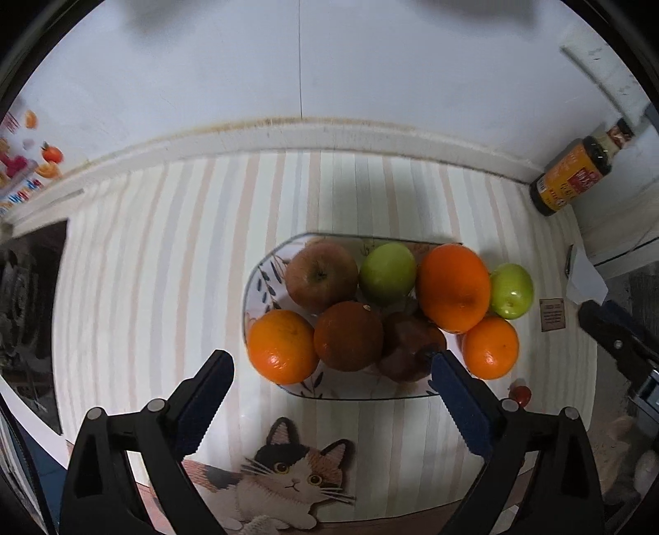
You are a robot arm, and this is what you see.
Where in the image do you see a dark red fruit, and how far from the camera (in m)?
(412, 348), 0.19 metres
Find a green apple and give the pixel.
(387, 274)
Taking 0.17 metres as the threshold, is the patterned plate seen at (264, 272) beyond it from the camera?
Yes
